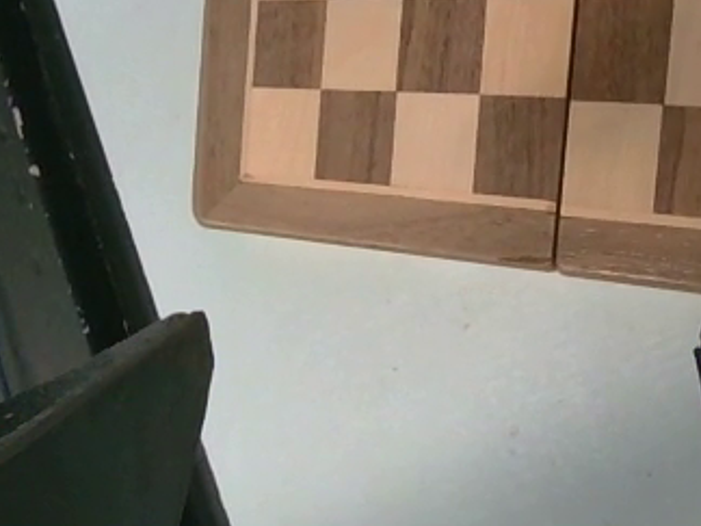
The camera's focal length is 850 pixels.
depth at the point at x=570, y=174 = 24.1 cm
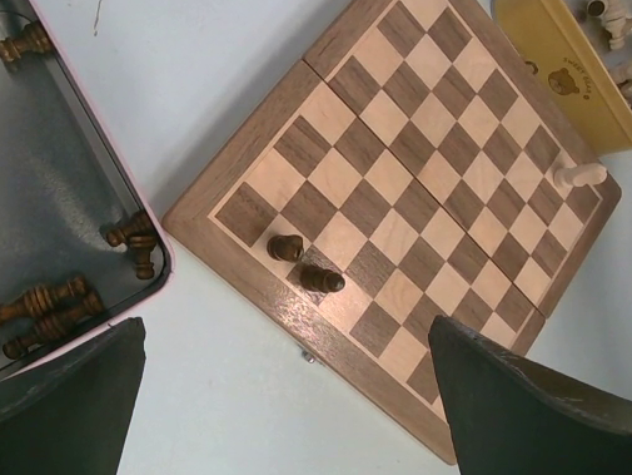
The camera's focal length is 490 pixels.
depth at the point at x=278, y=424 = 34.0 cm
